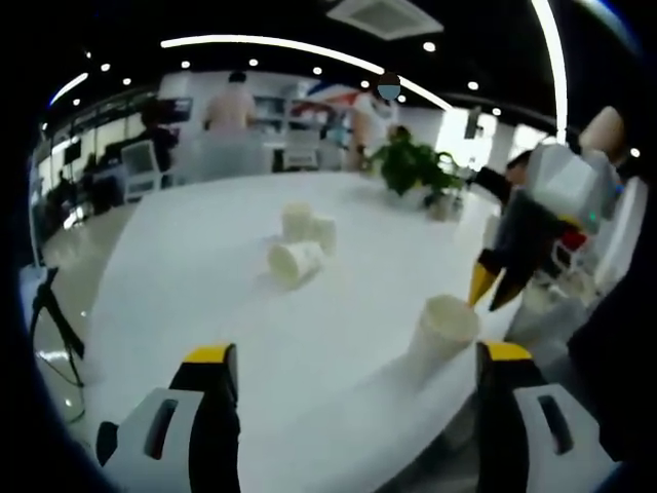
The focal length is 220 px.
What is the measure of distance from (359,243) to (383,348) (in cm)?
30.2

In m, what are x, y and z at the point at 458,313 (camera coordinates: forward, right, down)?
(0.236, 0.128, 0.074)

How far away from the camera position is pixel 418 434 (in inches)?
6.99

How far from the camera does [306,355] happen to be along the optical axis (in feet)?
0.849

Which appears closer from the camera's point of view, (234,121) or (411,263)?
(411,263)

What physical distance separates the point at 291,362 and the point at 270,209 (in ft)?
1.740

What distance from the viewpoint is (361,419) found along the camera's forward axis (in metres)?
0.193

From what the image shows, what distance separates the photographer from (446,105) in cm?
453.3

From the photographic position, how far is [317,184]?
3.272ft

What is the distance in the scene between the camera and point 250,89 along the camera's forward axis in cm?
344.8

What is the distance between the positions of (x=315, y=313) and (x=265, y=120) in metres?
5.147

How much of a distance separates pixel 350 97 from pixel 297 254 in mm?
6211

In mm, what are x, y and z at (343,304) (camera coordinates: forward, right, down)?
(354, -15, 85)

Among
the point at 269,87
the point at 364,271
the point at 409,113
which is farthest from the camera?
the point at 409,113

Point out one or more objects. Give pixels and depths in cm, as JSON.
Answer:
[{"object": "potted plant", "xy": [411, 164], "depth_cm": 72.5}, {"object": "white table", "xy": [206, 288], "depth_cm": 31.9}]

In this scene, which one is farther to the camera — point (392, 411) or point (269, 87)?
point (269, 87)

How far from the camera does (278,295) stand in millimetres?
346

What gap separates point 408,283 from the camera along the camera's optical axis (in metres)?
0.430
